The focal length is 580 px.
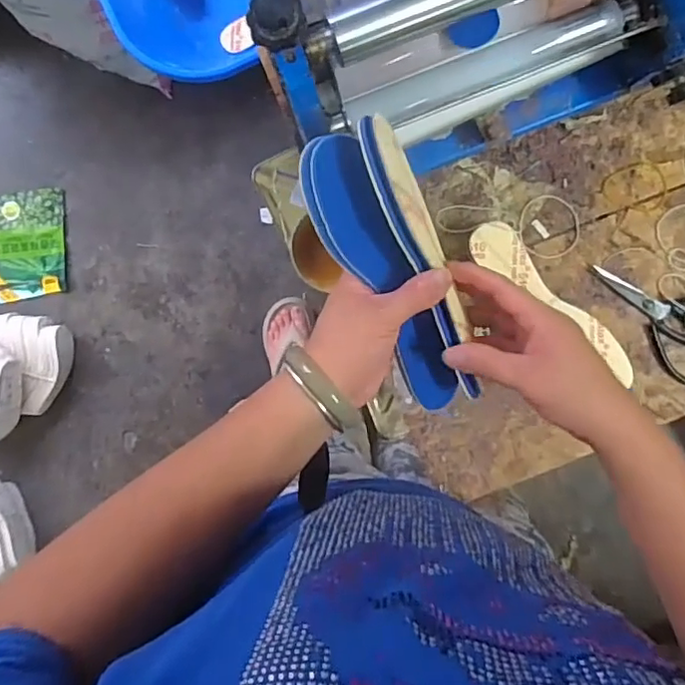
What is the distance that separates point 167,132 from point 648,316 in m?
1.113

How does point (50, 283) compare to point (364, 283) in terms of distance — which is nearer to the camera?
point (364, 283)

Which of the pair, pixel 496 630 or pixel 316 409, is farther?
pixel 316 409

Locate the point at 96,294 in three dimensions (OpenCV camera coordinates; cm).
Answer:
(-58.9, -12.5, 136.9)

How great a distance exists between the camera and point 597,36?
50.8cm

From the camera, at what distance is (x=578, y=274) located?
653 mm

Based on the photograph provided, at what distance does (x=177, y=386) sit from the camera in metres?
1.420

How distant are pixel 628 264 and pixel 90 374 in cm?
120.1

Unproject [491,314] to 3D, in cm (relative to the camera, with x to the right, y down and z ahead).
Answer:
(11.6, -2.6, 45.9)

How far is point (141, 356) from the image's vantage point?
4.601 ft

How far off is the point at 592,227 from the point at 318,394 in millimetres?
426

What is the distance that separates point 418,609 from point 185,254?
1220 millimetres

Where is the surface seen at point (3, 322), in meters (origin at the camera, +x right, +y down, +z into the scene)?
(-0.776, -0.057, 1.319)

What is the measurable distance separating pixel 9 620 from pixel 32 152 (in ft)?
4.324

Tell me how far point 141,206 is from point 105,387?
1.434 feet

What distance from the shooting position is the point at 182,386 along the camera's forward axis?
1.423m

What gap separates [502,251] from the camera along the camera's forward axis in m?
0.606

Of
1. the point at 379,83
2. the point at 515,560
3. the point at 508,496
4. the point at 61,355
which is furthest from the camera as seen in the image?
the point at 61,355

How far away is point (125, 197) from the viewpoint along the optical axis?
1.345 meters

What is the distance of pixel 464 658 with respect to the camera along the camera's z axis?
0.238m

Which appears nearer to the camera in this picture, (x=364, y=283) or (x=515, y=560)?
(x=515, y=560)

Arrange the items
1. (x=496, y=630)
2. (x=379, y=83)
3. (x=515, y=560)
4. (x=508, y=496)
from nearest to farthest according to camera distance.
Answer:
(x=496, y=630), (x=515, y=560), (x=379, y=83), (x=508, y=496)

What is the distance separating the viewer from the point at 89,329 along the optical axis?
1.376m
